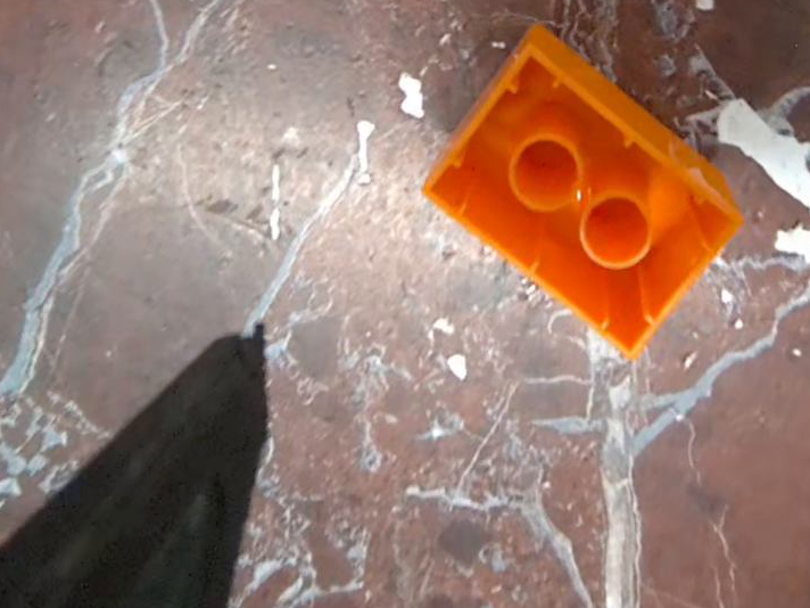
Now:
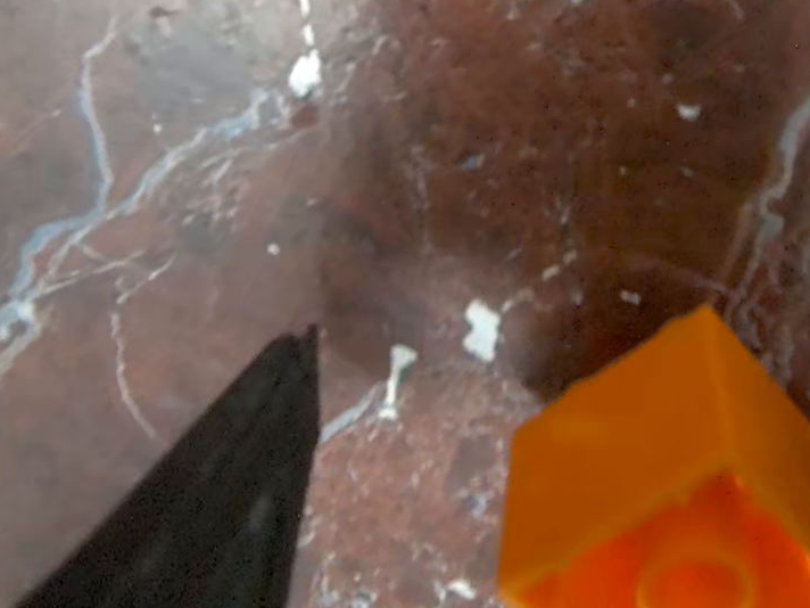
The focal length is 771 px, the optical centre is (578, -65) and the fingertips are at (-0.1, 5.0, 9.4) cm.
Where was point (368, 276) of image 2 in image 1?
[332, 71]
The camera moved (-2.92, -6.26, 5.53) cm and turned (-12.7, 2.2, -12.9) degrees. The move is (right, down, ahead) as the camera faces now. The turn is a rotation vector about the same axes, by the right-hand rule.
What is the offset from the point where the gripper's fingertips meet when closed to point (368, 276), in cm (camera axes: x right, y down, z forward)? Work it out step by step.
Match in image 1: (332, 71)
Lens distortion: small
Corrected for the turn = (332, 71) rotated by (12.7, -2.2, 12.9) degrees = (296, -161)
Parallax in y = -161 - 276 = -437 px
Pixels from centre = -161 - (-65) = -96 px
Depth = (focal length · move down - pixels from centre · move ahead) / parallax = (771 · (-6.26) - (-96) · 5.53) / (-437) = (-4826.46 - (-530.88)) / (-437) = -4295.58 / (-437) = 9.8 cm
Right of the camera ≈ -2.7 cm
Down from the camera ≈ 4.1 cm
Offset = (right, down, depth) - fingertips = (-2.7, 4.1, 9.8) - (-0.1, 5.0, 9.4) = (-2.6, -0.9, 0.4) cm
Between the fingers? maybe
